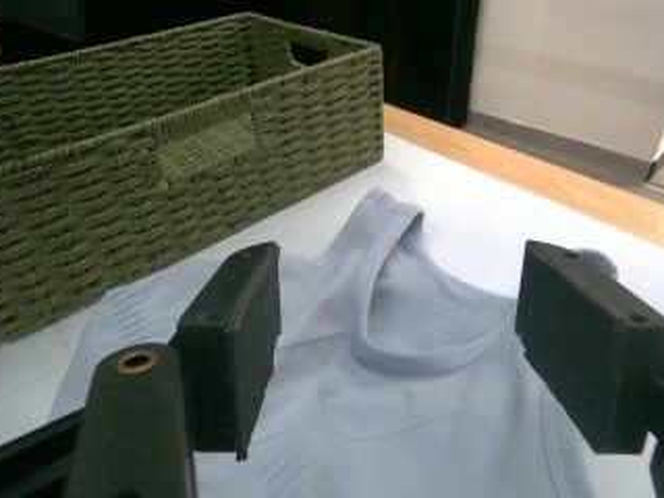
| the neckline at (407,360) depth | 280 mm |
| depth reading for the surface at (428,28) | 1371 mm |
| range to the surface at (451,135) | 569 mm |
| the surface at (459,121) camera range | 1852 mm |
